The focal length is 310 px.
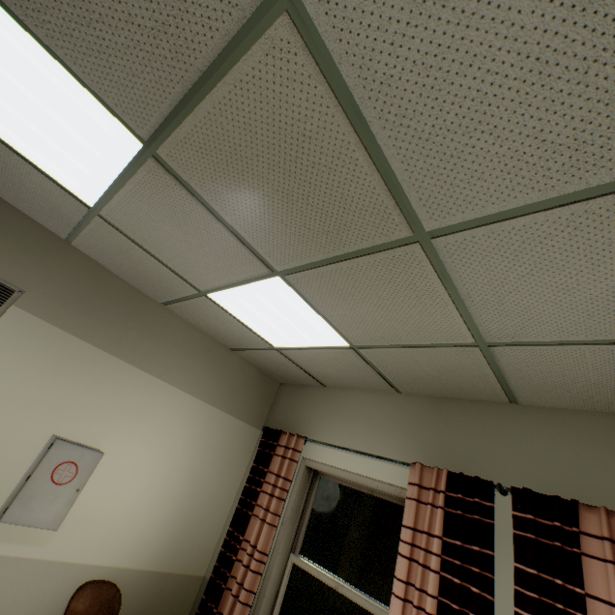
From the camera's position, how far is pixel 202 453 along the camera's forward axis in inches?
140

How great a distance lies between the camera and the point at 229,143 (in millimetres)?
1368

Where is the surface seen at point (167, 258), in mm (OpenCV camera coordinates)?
(-1112, -387, 2455)

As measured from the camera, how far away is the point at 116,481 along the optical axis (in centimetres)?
291

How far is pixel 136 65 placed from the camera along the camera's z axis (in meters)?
1.21

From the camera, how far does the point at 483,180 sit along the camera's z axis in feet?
3.73

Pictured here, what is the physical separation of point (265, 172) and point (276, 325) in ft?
5.29

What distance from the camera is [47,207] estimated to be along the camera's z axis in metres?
2.40

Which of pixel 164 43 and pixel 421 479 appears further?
pixel 421 479

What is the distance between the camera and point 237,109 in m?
1.22

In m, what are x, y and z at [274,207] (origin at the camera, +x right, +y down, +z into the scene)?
(-0.17, -0.52, 1.60)

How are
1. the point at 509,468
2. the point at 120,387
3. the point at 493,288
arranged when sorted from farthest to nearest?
the point at 120,387, the point at 509,468, the point at 493,288

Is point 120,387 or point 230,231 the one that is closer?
point 230,231

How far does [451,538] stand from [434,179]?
2.45m

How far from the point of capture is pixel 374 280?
6.01 feet

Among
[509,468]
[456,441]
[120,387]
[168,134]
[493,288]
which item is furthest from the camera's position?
[120,387]

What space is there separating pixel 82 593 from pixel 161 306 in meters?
2.54

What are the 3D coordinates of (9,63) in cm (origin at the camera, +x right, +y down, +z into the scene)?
(-135, -111, 140)

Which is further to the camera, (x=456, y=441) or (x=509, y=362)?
(x=456, y=441)

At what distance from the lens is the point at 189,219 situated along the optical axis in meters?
1.93

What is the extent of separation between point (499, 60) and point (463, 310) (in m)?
1.25

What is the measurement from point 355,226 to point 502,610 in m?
2.57

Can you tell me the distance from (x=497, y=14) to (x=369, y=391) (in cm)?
322
